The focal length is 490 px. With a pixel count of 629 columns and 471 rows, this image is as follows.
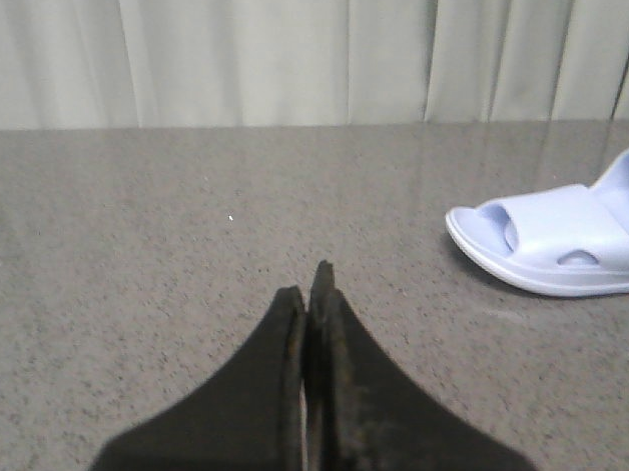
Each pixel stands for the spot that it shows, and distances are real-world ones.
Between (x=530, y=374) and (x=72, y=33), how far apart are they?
0.68 m

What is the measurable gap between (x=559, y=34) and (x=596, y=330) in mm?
506

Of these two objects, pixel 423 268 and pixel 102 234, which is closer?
pixel 423 268

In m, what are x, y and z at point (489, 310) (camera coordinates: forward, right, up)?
(0.383, 0.134, -0.058)

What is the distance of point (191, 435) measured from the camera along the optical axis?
2.42 inches

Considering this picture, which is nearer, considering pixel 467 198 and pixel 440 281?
pixel 440 281

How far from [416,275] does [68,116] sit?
58.2cm

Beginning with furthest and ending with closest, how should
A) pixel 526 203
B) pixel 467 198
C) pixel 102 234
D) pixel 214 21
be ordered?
pixel 214 21, pixel 467 198, pixel 102 234, pixel 526 203

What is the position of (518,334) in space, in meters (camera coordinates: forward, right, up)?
(0.361, 0.147, -0.071)

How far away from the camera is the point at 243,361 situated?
85mm

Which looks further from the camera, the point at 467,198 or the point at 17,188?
the point at 17,188

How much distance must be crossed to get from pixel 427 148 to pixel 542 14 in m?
0.25

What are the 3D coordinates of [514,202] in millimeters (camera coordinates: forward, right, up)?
(425, 172, 29)

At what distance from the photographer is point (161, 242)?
472mm

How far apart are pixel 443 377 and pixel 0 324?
1.074 feet

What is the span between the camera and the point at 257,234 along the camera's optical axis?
1.577 ft

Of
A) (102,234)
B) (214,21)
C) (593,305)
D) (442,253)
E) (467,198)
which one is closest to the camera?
(593,305)

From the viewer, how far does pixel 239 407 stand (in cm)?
6.9

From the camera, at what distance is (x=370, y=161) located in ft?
2.05

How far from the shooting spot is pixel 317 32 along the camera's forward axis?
0.67 meters

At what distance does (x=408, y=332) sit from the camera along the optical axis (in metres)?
0.36

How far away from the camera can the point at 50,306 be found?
396 millimetres

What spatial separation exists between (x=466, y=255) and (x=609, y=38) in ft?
1.54
